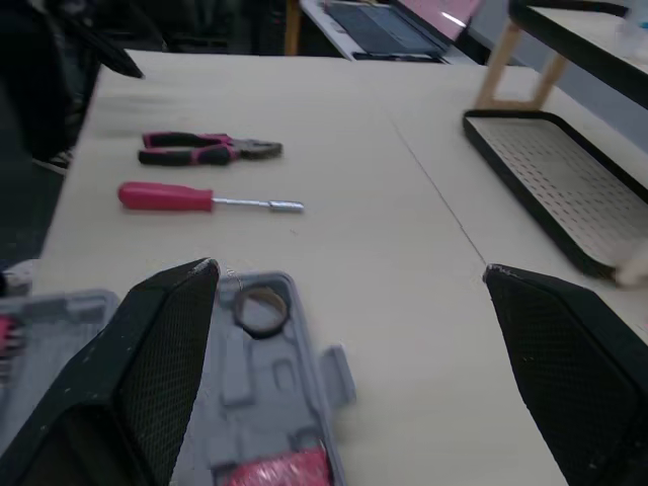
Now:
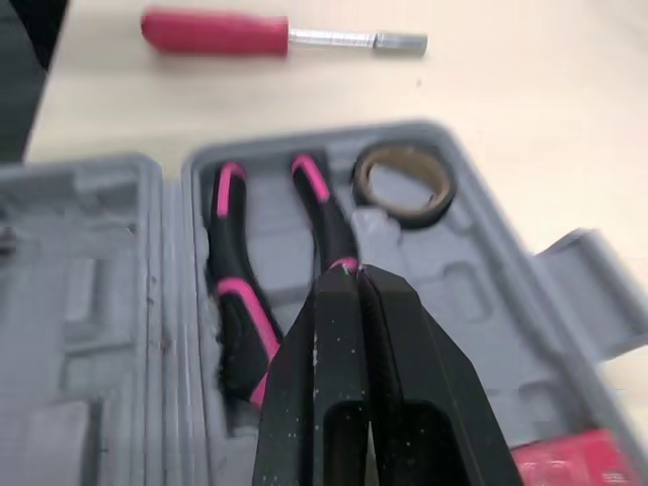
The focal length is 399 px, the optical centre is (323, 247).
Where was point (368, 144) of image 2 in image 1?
[243, 286]
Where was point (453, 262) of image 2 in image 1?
[280, 359]
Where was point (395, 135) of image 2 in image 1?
[260, 279]
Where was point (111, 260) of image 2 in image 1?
hidden
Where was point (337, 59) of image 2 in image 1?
[244, 216]
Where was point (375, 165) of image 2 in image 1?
[247, 298]
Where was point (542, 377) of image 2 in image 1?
[310, 423]
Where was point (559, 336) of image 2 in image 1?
[319, 402]
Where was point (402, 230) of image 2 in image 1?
[252, 339]
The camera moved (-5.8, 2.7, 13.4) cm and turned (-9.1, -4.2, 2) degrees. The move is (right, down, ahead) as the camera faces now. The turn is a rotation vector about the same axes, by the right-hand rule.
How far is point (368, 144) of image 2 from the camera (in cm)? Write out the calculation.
In image 1: (243, 286)
Lens distortion: small
Without the rotation = (243, 286) rotated by (9.1, 4.2, -2) degrees = (274, 225)
Parallax in x = 274 - 368 = -94 px
Pixels from centre = 274 - 323 = -49 px
Depth = (focal length * move right - pixels from centre * move ahead) / parallax = (399 * (-5.8) - (-49) * 13.4) / (-94) = (-2314.2 - (-656.6)) / (-94) = -1657.6 / (-94) = 17.6 cm
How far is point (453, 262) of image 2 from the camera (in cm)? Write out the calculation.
In image 1: (280, 359)
Lens distortion: small
Without the rotation = (280, 359) rotated by (9.1, 4.2, -2) degrees = (313, 294)
Parallax in x = 313 - 453 = -140 px
Pixels from centre = 313 - 323 = -10 px
Depth = (focal length * move right - pixels from centre * move ahead) / parallax = (399 * (-5.8) - (-10) * 13.4) / (-140) = (-2314.2 - (-134)) / (-140) = -2180.2 / (-140) = 15.6 cm
